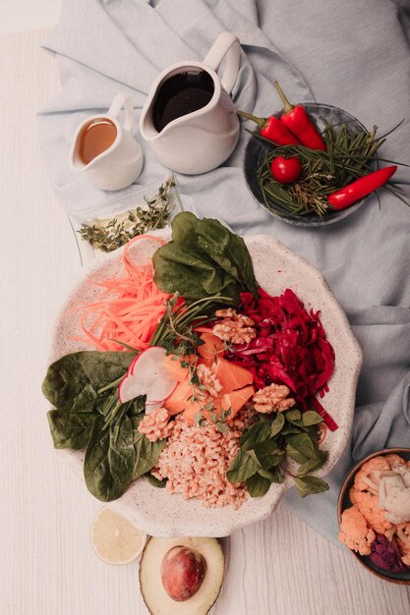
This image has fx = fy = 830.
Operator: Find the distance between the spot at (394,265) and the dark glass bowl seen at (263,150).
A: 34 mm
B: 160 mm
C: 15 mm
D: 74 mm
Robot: B
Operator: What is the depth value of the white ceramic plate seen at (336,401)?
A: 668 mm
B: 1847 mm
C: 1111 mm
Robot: A
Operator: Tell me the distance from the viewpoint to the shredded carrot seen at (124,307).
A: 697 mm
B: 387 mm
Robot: A
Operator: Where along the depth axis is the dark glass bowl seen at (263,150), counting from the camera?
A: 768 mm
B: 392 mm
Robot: A
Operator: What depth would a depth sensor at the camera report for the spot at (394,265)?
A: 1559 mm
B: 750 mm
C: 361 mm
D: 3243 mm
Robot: B
